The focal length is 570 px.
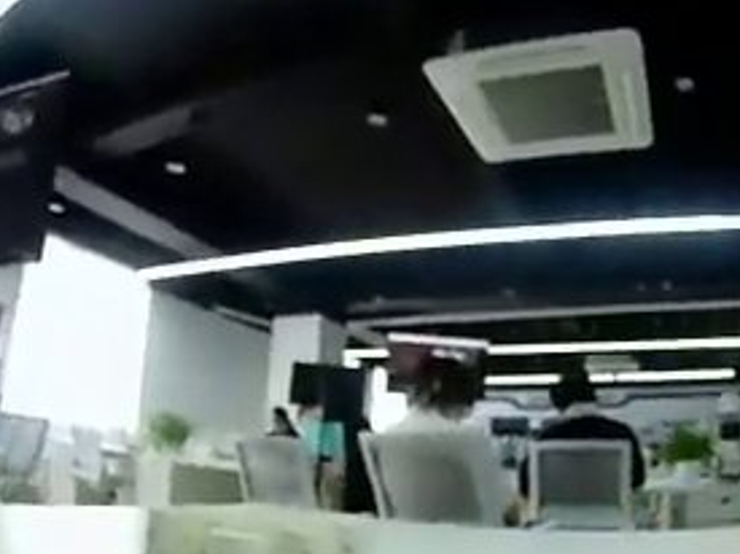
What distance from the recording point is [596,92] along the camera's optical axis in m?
2.45

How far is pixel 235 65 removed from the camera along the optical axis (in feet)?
10.42

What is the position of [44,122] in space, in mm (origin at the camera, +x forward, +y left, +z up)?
(958, 642, 311)

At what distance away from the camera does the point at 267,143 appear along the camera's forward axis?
389.0cm

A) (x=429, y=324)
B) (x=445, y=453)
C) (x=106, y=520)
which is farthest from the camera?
(x=429, y=324)

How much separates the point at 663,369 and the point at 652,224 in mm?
1770

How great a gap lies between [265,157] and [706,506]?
3.65 metres

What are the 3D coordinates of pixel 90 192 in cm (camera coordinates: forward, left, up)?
(455.2, 246.6, 78.0)

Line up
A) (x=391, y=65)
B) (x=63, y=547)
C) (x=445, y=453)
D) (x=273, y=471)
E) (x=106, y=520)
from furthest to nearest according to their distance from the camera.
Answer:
(x=391, y=65), (x=273, y=471), (x=445, y=453), (x=106, y=520), (x=63, y=547)

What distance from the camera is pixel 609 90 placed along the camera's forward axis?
95.13 inches

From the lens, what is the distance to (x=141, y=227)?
197.53 inches

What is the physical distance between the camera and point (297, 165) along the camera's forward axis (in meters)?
4.13

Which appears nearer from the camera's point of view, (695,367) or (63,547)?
(63,547)

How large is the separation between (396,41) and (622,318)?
345.3 centimetres

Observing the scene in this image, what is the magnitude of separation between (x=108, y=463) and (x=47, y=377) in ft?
3.72

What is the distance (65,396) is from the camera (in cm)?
486.4

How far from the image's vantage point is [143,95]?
11.394ft

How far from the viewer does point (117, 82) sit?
3347 mm

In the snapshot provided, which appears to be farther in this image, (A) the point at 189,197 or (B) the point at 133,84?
(A) the point at 189,197

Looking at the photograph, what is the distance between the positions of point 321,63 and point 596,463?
252.6 cm

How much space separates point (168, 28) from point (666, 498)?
12.193ft

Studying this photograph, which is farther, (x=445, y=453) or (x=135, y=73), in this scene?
(x=135, y=73)

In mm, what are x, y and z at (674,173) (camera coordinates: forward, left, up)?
(3342, -1970, 730)
